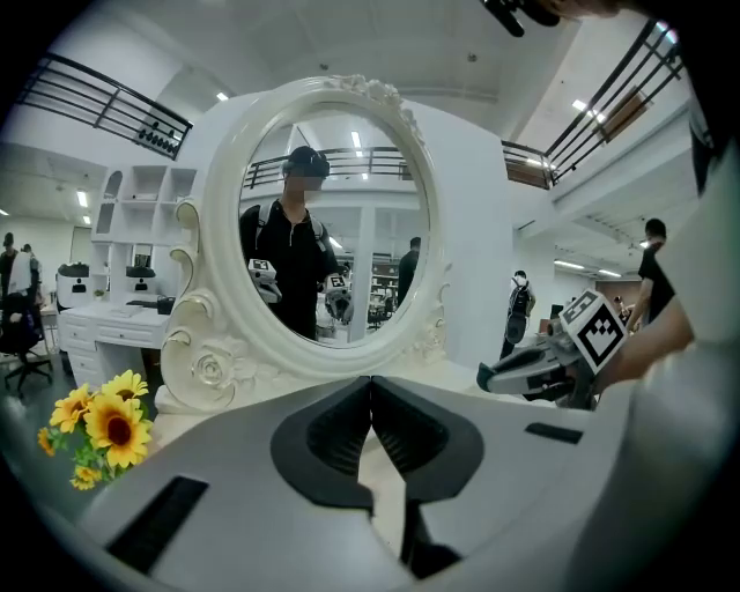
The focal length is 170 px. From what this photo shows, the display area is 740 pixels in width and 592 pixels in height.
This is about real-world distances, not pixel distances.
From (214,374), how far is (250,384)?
0.208 ft

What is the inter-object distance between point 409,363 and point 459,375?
16.3 centimetres

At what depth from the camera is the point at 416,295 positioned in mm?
466

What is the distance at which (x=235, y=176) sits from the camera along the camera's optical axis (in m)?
0.185

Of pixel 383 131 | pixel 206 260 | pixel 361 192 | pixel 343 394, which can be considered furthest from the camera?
pixel 361 192

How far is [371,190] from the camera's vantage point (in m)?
2.853

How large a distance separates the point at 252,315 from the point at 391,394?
22.7 cm

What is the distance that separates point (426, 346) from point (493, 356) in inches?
21.46

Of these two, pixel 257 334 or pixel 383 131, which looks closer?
pixel 257 334

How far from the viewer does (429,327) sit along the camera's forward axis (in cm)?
48.0

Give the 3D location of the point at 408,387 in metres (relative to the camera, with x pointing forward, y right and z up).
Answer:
(0.085, 0.021, -0.050)

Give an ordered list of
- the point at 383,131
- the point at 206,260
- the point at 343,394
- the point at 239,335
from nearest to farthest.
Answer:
1. the point at 343,394
2. the point at 206,260
3. the point at 239,335
4. the point at 383,131

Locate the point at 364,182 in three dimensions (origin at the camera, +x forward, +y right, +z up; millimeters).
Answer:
(2873, -62, 2035)

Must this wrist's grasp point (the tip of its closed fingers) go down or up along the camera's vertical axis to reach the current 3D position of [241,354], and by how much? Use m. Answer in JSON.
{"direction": "down", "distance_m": 0.040}

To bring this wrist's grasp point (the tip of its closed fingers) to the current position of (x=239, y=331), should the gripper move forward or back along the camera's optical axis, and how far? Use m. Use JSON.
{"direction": "forward", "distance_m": 0.106}

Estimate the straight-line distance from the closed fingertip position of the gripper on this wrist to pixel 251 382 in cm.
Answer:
24.9

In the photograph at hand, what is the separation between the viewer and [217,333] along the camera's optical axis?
20.4cm

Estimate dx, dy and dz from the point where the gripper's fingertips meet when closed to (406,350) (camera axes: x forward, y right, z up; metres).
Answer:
(0.326, 0.091, -0.097)

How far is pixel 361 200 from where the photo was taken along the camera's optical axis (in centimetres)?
289.8

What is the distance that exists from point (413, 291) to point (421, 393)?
416mm

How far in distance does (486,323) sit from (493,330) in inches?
2.33

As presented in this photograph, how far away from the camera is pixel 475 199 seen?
2.263 feet

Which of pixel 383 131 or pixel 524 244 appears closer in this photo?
pixel 383 131

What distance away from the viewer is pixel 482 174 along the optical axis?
0.683 metres

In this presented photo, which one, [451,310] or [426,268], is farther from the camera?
[451,310]

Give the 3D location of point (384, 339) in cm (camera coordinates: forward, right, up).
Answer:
(39.6, 3.8, -10.7)

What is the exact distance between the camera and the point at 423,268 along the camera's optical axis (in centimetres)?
48.3
